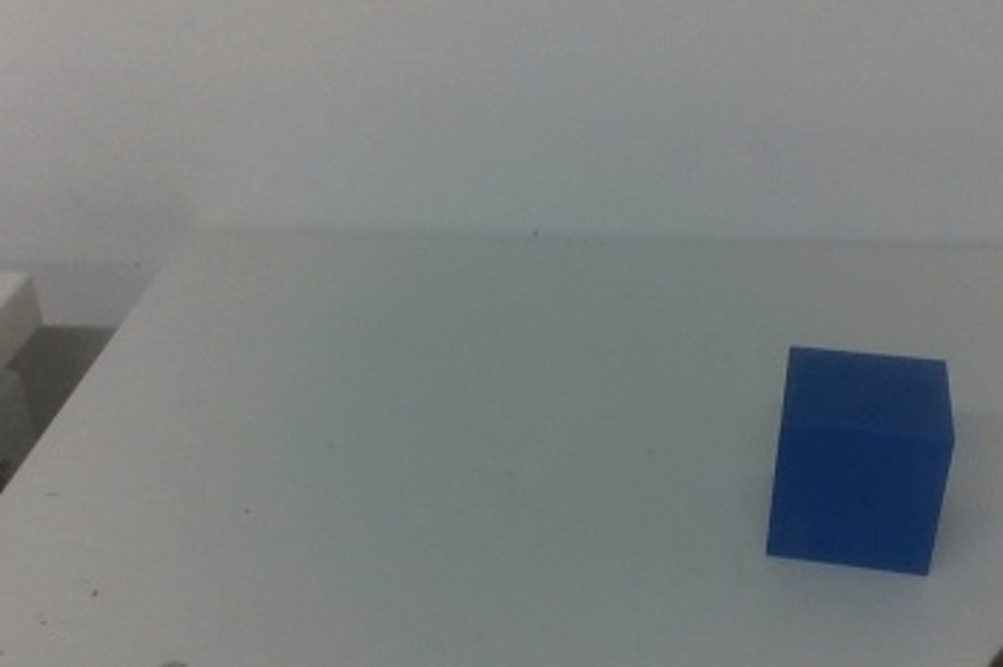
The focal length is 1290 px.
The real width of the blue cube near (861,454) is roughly 1.9 inches.
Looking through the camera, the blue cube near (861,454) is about 15.0 inches away.
